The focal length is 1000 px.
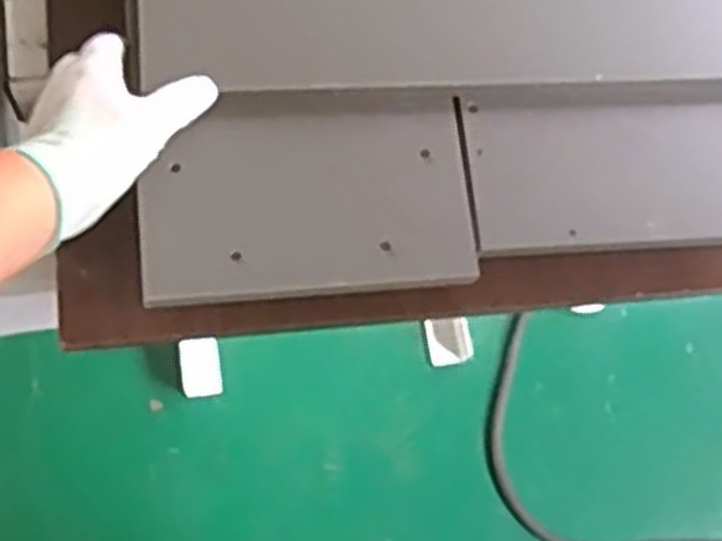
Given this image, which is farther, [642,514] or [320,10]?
[642,514]

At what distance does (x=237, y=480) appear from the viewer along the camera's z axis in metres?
1.406

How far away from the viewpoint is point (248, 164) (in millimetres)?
647

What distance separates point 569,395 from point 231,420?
51.6 cm

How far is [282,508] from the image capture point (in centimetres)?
140.6

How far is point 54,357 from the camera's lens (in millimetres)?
1414

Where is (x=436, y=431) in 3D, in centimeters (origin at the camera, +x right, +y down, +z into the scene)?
(11.2, 23.8, 148.3)

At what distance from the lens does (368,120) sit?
670 millimetres

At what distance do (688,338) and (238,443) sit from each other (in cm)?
71.3

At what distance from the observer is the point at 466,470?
1476 millimetres

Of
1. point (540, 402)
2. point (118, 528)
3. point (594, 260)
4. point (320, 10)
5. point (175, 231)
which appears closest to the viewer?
point (175, 231)

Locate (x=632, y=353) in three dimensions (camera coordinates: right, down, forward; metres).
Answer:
(0.420, 0.128, 1.563)

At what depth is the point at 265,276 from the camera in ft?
2.070

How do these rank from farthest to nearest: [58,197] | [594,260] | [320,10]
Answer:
[320,10] → [594,260] → [58,197]

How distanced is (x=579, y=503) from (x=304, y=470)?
1.351 feet

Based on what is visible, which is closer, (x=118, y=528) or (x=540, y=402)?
(x=118, y=528)

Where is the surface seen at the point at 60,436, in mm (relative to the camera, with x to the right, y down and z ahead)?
(-428, 237, 1409)

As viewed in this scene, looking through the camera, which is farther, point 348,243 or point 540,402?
point 540,402

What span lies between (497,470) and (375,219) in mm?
912

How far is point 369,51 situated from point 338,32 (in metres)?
0.030

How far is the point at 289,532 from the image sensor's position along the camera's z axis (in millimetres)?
1402

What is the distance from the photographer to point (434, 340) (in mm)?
1491

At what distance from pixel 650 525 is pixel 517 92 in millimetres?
1007
